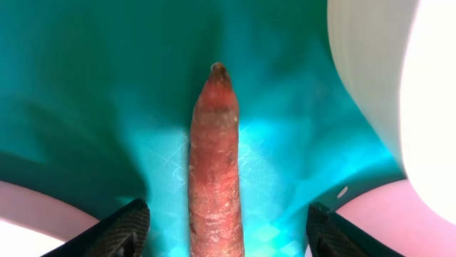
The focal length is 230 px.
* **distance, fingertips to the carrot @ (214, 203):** 0.015 m
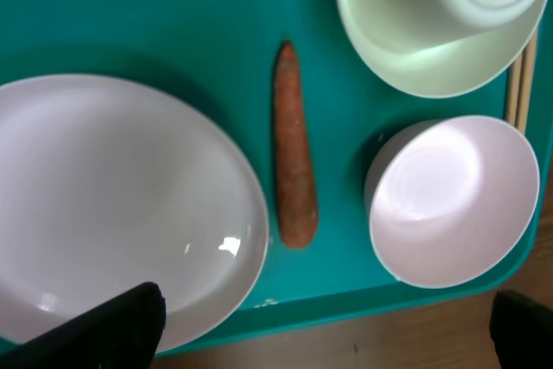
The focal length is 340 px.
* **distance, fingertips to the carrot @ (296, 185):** 0.125 m
